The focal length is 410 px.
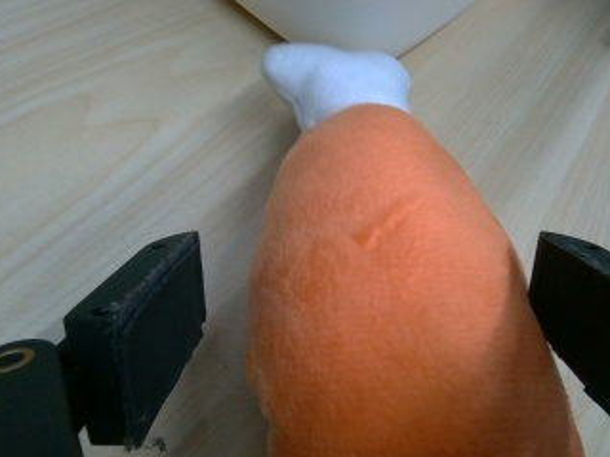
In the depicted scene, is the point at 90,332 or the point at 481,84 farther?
the point at 481,84

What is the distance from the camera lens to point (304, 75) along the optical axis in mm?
119

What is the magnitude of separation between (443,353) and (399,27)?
126 mm

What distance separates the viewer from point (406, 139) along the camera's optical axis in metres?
0.088

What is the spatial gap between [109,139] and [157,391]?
0.093 m

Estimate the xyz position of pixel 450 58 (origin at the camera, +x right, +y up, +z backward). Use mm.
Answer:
(72, 84, -198)

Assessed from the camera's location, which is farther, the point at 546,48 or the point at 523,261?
the point at 546,48

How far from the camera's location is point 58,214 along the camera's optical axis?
0.123 metres

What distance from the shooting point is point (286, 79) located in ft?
0.399

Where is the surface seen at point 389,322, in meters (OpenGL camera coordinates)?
(0.017, -0.019, -0.080)

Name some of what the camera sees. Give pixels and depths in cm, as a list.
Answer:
- toy (403,305): 8.1 cm

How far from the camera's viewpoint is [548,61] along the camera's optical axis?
0.708 ft

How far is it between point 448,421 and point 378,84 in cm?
8.6

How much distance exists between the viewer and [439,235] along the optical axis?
0.286 feet

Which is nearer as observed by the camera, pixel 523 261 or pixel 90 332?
pixel 90 332

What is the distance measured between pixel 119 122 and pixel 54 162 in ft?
0.078

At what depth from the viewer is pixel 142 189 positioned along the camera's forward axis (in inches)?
5.18

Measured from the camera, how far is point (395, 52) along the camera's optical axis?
0.552 ft
